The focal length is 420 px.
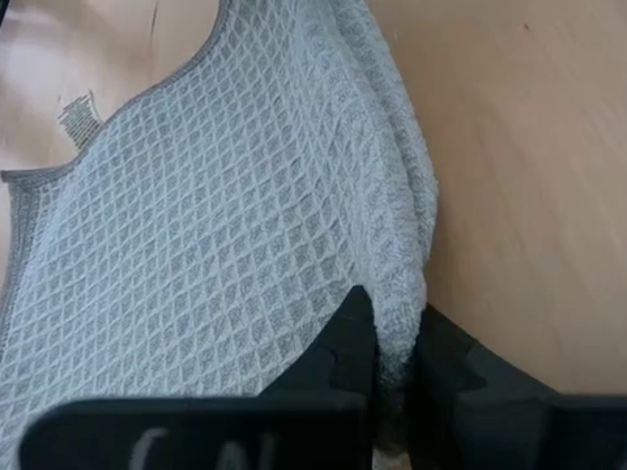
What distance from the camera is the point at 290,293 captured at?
129 millimetres

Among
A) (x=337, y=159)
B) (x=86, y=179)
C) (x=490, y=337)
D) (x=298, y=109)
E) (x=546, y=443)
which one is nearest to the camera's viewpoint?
(x=546, y=443)

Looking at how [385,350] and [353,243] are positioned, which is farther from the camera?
[353,243]

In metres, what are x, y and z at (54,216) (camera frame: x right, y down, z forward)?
(-0.135, -0.010, 0.234)

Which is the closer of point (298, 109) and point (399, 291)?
point (399, 291)

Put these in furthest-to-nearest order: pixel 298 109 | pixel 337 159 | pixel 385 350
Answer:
pixel 298 109
pixel 337 159
pixel 385 350

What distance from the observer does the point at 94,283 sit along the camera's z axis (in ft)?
0.620

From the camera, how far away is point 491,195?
11.1 cm

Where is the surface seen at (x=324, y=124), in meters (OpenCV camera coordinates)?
(0.004, -0.034, 0.133)

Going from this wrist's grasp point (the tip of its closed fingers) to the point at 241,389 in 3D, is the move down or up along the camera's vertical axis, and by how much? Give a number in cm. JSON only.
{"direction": "down", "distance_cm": 2.6}

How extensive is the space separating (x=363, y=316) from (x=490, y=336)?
39 mm

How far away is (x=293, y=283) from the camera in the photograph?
130mm

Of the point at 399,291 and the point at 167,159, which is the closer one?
the point at 399,291

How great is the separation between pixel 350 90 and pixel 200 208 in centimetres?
7.9

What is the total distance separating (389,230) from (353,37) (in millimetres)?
74

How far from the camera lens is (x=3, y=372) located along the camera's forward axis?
7.74 inches

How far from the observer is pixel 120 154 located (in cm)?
21.1

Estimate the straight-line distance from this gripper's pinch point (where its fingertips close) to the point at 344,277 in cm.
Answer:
1.8

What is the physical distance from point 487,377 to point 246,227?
0.106 metres

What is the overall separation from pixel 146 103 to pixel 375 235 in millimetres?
163

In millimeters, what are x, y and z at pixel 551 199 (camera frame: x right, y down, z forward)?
(60, -9, 103)

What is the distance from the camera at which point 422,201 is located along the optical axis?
0.332 feet

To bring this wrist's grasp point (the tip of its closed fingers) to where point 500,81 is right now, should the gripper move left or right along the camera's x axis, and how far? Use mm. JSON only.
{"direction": "right", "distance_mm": 35}

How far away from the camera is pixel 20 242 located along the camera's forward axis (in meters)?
0.237

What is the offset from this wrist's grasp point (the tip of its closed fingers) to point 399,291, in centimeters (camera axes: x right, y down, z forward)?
(-0.3, -0.7, -2.2)

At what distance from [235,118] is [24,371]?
14.0 centimetres

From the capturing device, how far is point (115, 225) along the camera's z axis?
19.6 cm
